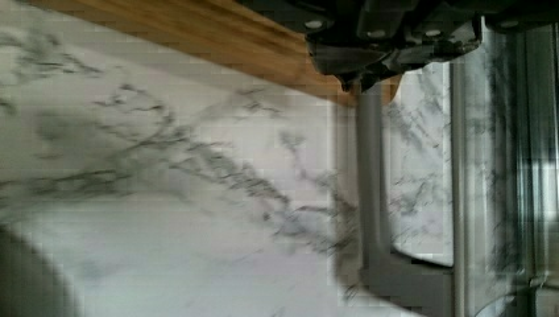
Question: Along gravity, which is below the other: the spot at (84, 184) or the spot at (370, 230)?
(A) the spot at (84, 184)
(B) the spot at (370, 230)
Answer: A

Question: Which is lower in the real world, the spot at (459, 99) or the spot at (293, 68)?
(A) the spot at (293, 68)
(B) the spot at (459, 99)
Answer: A

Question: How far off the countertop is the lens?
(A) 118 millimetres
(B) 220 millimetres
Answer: B

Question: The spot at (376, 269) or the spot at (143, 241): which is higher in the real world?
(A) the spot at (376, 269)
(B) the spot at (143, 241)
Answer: A

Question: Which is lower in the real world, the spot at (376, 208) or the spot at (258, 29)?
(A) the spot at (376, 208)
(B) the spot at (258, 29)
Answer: B

